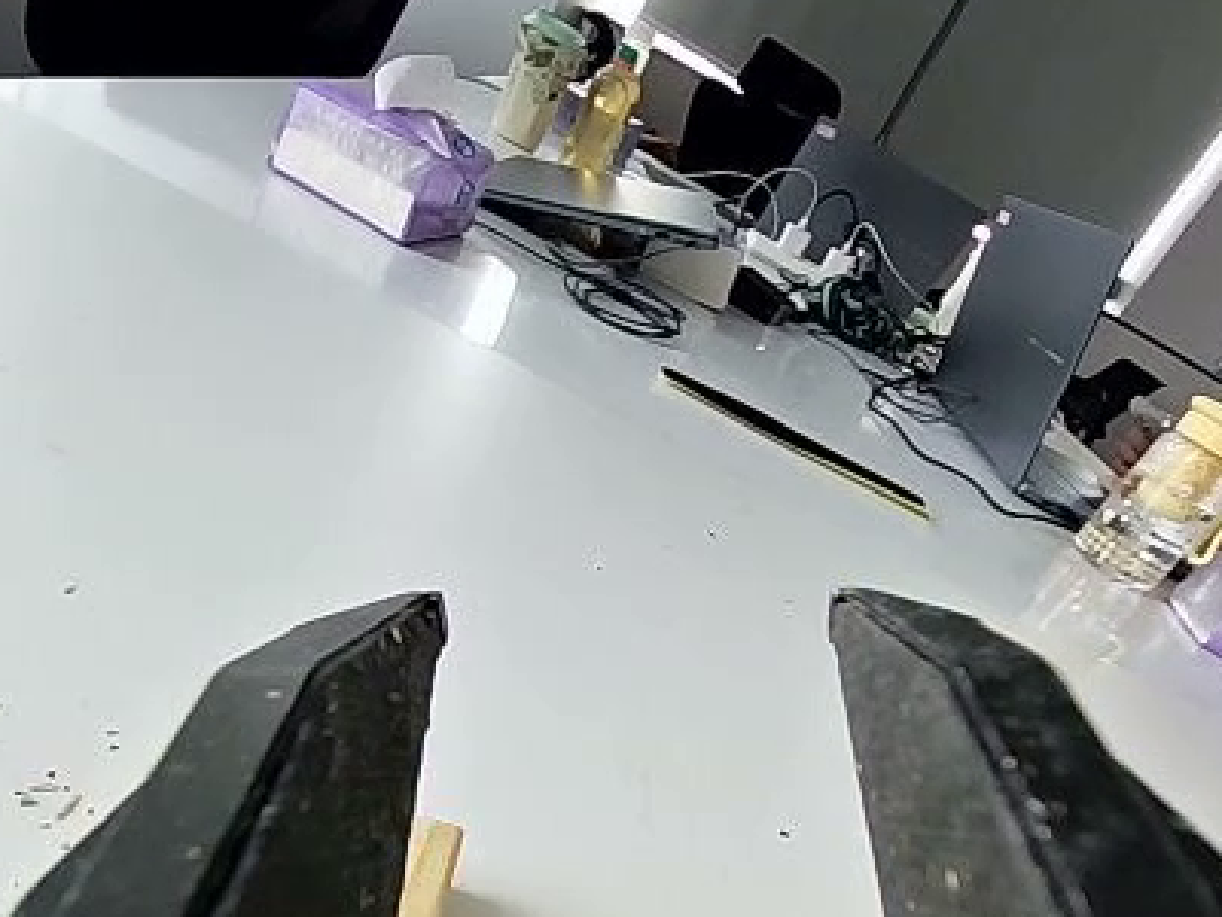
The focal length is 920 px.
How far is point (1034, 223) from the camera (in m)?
0.942
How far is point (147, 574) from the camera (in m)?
0.237
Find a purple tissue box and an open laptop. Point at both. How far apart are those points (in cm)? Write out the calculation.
Purple tissue box: pixel (385, 159), depth: about 56.7 cm
Open laptop: pixel (1019, 330), depth: about 92.7 cm
Difference in the image plane: about 54.7 cm
Depth difference = 92.7 - 56.7 = 36.0 cm
Distance = sqrt(difference in the image plane^2 + depth difference^2) = sqrt(54.7^2 + 36.0^2) = 65.5 cm
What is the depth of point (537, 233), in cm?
80.3
